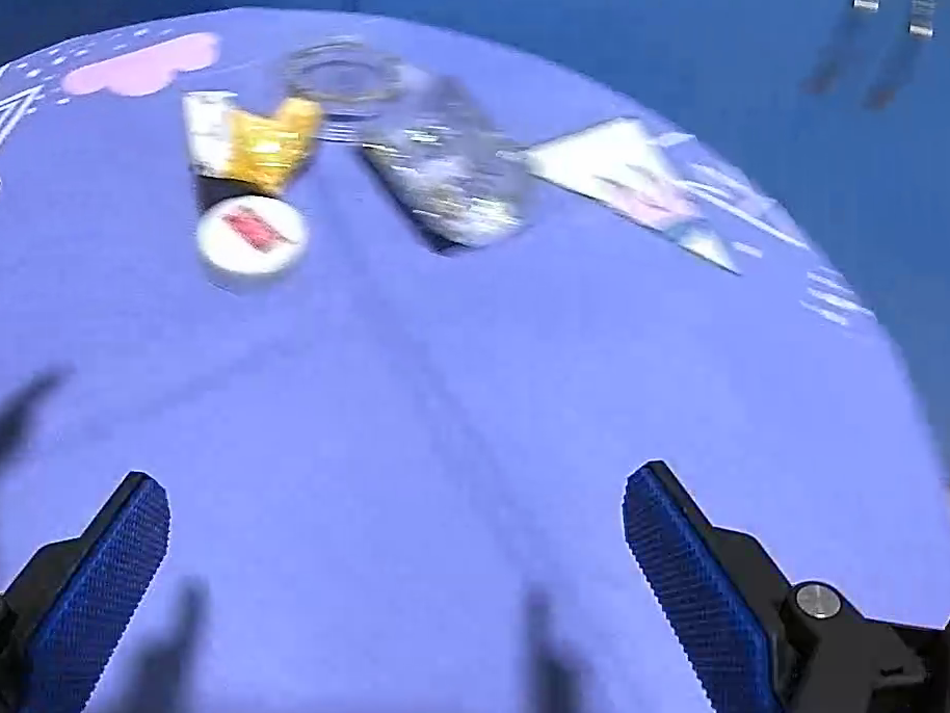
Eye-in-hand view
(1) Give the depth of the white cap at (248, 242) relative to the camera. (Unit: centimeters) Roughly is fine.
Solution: 22 cm
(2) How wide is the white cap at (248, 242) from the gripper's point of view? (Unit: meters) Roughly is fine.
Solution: 0.04 m
